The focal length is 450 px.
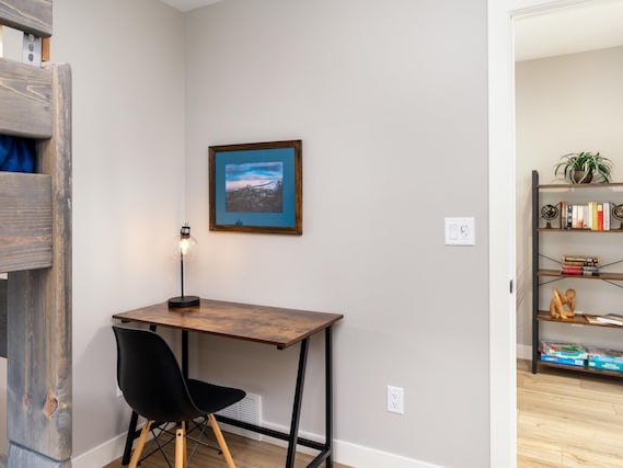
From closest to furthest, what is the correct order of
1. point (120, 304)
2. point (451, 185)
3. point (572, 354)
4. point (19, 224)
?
point (19, 224) < point (451, 185) < point (120, 304) < point (572, 354)

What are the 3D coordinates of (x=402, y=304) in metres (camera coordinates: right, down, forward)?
(0.43, 0.34, 2.16)

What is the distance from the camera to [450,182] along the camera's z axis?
2.05 metres

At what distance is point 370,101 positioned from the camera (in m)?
2.21

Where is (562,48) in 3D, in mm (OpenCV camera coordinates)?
(2022, -1492, 3639)

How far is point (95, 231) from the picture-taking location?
7.48 ft

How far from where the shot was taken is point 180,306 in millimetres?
2471

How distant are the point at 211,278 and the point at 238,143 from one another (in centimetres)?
82

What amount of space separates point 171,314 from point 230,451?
0.81 metres

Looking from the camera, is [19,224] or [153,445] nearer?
[19,224]

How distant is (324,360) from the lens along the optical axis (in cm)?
235

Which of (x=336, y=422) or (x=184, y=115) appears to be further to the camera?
(x=184, y=115)

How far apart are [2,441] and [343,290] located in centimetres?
165

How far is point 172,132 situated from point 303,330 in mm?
1507

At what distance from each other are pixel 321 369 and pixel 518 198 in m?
2.65

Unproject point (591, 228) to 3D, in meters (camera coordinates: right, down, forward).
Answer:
(2.21, -0.04, 3.56)

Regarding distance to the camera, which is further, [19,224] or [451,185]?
[451,185]

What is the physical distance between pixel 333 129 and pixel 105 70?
47.6 inches

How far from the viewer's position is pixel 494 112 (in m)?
1.94

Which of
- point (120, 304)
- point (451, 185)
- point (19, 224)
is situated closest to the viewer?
point (19, 224)

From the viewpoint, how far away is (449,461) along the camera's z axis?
207cm

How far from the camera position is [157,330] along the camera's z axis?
2624 mm

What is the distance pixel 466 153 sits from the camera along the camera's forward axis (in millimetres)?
2011
